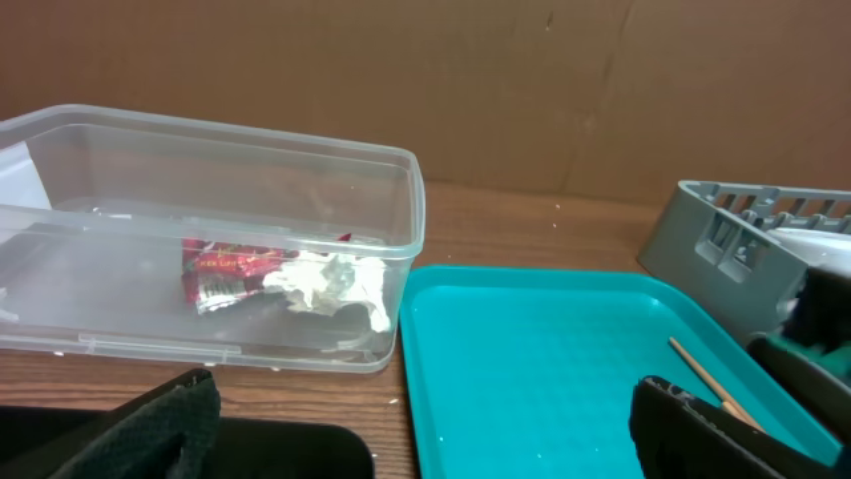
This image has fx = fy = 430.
How far must you still advance to be level with the teal tray at pixel 533,343? Round it.
=> 0.22 m
Right or left: which way to slide the gripper toward the teal tray at pixel 533,343?
=> right
